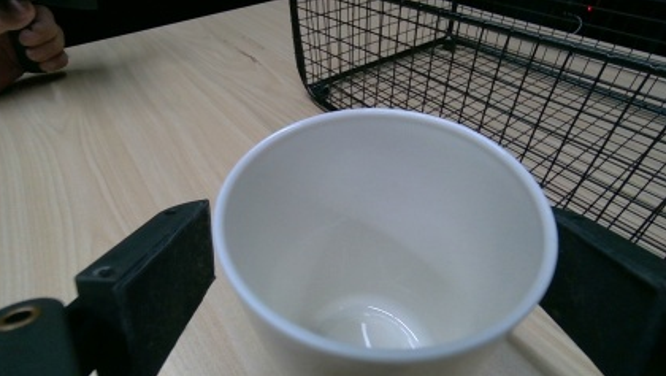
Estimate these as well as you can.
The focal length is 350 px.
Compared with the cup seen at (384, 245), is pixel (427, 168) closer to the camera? yes
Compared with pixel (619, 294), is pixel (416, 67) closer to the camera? no
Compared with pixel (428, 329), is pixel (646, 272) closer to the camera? yes
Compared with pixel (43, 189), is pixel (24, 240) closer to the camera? yes
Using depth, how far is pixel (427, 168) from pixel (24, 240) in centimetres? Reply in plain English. It's about 23.5cm.
